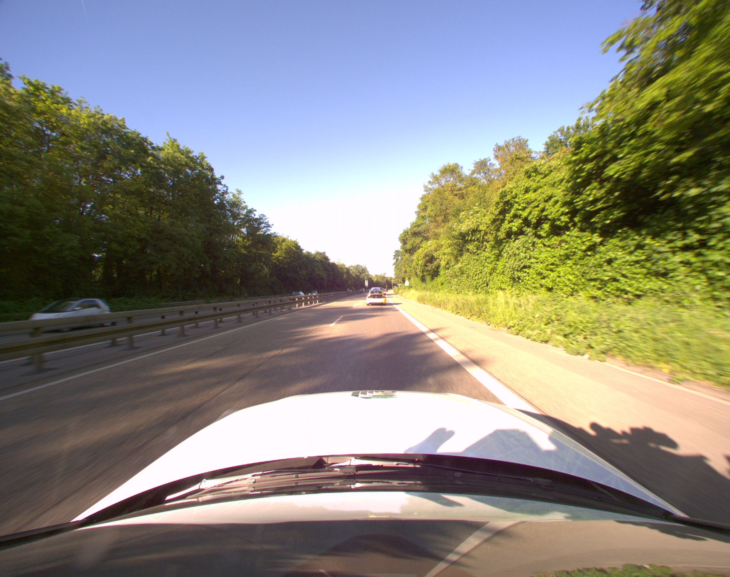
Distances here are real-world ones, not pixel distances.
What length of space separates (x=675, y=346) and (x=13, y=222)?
28.7m

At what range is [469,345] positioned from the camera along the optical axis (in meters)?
7.17

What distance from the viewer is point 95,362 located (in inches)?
232

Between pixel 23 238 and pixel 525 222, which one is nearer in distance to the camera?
pixel 525 222

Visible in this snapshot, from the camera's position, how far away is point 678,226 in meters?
7.33

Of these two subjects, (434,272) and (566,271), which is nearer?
(566,271)

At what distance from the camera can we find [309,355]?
6.35 metres

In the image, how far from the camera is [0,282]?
1785cm

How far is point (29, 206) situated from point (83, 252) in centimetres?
490

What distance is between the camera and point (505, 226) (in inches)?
575

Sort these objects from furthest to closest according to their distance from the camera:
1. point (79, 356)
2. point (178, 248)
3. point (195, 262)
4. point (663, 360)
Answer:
point (195, 262) → point (178, 248) → point (79, 356) → point (663, 360)

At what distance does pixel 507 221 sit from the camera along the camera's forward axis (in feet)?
48.3

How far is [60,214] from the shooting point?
20.4 meters

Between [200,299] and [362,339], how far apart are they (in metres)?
32.1

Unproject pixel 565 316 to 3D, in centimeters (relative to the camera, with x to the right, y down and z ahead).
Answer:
(489, 72, 682)

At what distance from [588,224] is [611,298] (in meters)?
2.84

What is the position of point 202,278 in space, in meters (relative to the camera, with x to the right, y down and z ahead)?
(-22.75, -1.09, 37.10)

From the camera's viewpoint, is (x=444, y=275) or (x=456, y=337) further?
(x=444, y=275)

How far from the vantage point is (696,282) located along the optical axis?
6876mm

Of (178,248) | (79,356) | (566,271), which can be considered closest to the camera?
(79,356)

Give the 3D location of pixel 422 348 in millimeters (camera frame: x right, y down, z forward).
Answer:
(1329, 1523, 6887)

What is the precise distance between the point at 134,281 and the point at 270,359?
98.6 ft

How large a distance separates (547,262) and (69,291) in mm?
33917
